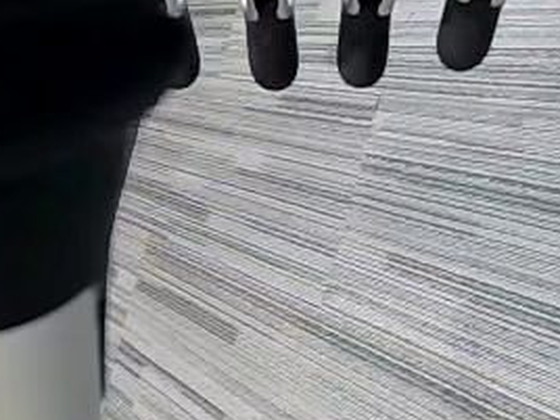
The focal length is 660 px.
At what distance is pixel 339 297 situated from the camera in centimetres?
86.3

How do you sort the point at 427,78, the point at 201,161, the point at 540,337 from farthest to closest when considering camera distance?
the point at 201,161, the point at 427,78, the point at 540,337

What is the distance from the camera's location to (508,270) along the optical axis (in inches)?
28.15

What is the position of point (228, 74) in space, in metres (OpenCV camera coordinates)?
(-0.087, -0.231, 1.106)

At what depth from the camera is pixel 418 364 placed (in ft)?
2.517

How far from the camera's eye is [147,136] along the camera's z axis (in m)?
1.251

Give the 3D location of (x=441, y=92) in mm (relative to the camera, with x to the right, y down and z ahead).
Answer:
(196, -143, 812)

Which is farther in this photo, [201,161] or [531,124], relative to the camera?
[201,161]

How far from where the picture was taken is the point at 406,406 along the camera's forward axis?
768 mm

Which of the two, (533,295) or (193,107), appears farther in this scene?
(193,107)

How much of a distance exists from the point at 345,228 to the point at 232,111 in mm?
325

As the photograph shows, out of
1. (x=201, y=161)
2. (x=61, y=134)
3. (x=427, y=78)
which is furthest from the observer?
(x=201, y=161)

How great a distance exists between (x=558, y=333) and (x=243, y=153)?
54.6cm

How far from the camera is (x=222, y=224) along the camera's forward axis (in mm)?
1052

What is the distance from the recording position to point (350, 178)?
88.7 cm

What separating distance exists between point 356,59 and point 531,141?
60.3 centimetres

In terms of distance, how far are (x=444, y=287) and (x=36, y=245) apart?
2.449 ft

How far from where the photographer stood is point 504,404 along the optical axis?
0.691 m

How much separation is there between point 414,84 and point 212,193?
0.395 meters

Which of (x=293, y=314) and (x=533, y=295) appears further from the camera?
(x=293, y=314)

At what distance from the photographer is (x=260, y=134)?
1.028 metres

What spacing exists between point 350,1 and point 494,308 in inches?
24.13

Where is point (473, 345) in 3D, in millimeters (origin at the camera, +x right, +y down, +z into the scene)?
(209, 147, 726)
